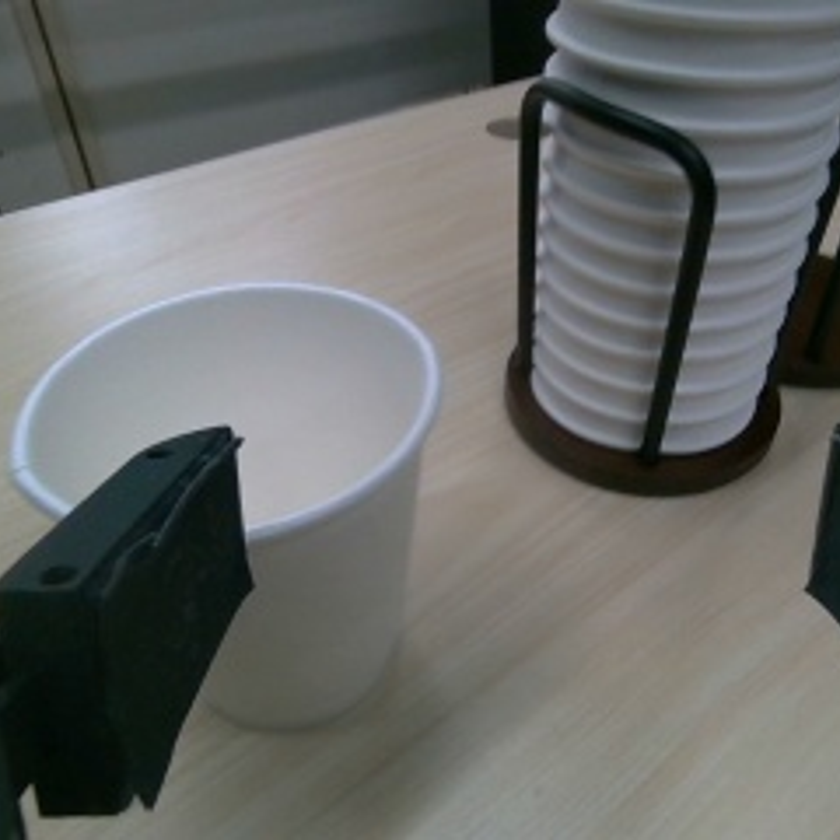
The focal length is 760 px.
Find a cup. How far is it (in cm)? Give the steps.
Pixel: (292, 362)
Endpoints: (134, 312), (400, 614)
Size in the image = sqrt((400 - 134)**2 + (614 - 312)**2) = 402 px
Actual size ~ 10.0 cm
Distance from the camera = focal length * actual size / size in the image = 760 * 10.0 / 402 = 18.9 cm
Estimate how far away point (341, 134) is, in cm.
54.1
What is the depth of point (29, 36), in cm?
125.0
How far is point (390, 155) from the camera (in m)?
0.512
